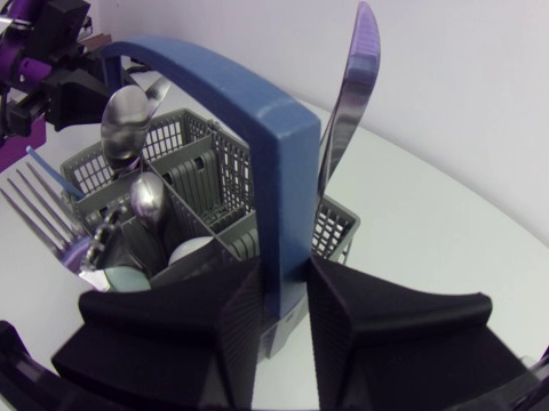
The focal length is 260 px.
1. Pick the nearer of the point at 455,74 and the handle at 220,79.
Should be the handle at 220,79.
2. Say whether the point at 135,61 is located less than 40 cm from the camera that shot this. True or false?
false
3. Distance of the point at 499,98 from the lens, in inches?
About 11.2 in.
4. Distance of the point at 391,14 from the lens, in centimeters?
It's about 33.9 cm away.
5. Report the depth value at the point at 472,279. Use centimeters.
That's 25.4 cm.
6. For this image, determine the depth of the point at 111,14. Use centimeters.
Around 120.6 cm.
